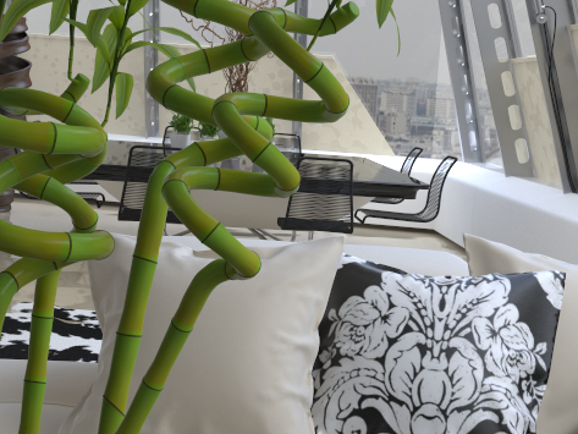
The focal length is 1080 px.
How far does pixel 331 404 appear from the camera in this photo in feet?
7.63

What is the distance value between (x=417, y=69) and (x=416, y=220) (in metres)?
3.57

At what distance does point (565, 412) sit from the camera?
7.95 feet

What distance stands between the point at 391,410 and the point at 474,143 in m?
9.09

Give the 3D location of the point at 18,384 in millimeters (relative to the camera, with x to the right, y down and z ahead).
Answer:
(-681, 421, 2863)

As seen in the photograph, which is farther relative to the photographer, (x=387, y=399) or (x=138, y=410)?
(x=387, y=399)

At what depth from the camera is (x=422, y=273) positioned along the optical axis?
284 centimetres

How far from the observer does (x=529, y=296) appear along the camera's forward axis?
243 centimetres

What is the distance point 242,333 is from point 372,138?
9123 mm

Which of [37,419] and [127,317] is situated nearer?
[127,317]

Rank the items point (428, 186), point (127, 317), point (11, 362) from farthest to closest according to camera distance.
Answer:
point (428, 186) → point (11, 362) → point (127, 317)

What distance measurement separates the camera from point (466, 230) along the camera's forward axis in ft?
31.1

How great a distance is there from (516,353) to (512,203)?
5.90 meters

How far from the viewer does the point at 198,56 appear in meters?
0.95

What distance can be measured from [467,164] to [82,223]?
392 inches

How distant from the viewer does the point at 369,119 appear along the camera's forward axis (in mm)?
11212

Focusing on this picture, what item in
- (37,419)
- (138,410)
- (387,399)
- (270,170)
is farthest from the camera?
(387,399)

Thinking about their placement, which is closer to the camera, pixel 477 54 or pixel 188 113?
pixel 188 113

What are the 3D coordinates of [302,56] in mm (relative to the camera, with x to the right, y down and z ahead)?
(9, -108, 730)

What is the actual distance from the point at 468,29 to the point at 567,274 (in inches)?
326

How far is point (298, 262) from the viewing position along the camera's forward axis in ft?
7.87

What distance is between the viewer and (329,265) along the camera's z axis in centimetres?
242

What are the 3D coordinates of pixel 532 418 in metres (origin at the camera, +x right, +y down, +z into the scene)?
(0.52, 0.43, 2.31)
